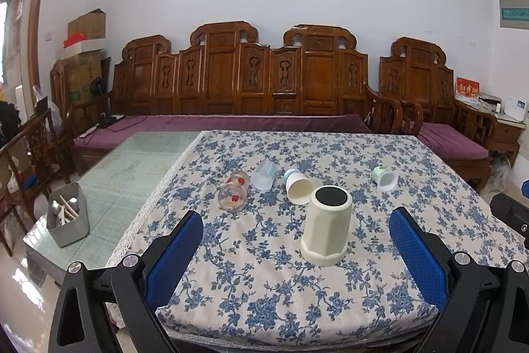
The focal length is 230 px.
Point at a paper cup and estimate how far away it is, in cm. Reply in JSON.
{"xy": [298, 186], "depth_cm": 54.5}
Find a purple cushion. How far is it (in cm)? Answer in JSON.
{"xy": [448, 143], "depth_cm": 118.0}
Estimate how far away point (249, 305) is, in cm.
30.0
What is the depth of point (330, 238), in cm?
35.9
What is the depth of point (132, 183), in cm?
57.4
